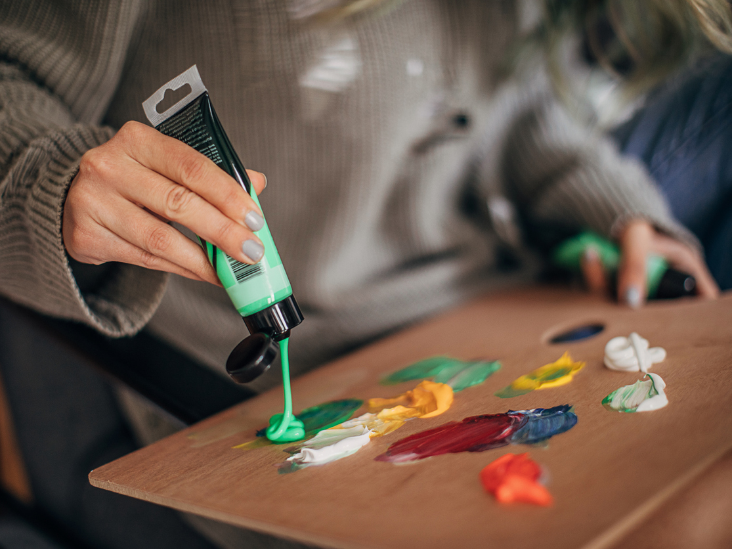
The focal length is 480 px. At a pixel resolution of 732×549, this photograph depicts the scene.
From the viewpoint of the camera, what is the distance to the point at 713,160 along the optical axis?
63 cm

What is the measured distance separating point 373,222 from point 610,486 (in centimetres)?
50

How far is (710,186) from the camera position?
639 millimetres

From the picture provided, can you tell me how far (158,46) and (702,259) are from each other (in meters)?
0.73

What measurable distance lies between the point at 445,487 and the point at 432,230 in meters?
0.53

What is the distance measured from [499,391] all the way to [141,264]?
284mm

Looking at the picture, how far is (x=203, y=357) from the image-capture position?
0.61 m

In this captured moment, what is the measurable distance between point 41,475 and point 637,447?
72cm

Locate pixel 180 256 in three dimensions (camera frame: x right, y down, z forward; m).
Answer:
(-0.12, -0.01, 0.32)

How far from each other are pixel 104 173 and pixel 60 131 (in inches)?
4.3

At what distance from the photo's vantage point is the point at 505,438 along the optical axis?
298 millimetres

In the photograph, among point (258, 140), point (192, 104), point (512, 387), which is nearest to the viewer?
point (192, 104)

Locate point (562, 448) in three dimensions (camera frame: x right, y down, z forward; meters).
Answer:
(0.11, 0.10, 0.27)

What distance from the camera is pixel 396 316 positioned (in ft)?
2.37

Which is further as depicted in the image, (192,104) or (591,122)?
(591,122)

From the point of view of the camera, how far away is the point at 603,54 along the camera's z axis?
745 mm

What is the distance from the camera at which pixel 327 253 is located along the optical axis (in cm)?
64

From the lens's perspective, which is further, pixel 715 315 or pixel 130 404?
pixel 130 404

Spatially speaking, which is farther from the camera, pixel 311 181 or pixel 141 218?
pixel 311 181

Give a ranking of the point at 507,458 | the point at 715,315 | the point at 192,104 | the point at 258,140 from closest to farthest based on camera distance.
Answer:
the point at 507,458
the point at 192,104
the point at 715,315
the point at 258,140

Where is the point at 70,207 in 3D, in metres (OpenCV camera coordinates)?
(-0.20, -0.05, 0.33)

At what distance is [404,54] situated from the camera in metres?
0.59

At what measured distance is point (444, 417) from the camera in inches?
13.6
